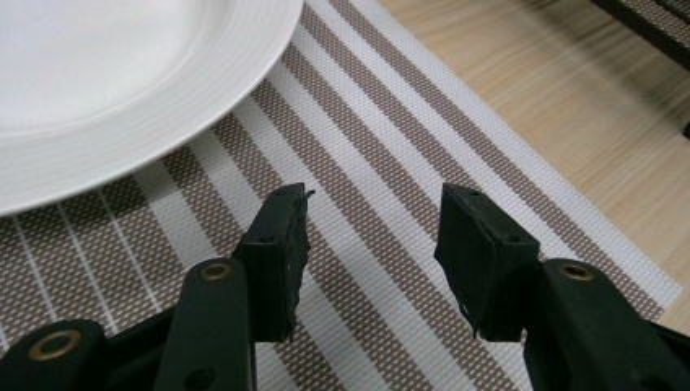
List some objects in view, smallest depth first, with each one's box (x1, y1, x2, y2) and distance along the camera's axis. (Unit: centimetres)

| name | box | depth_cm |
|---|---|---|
| white plate | [0, 0, 303, 215] | 13.8 |
| striped placemat | [0, 0, 679, 389] | 15.8 |

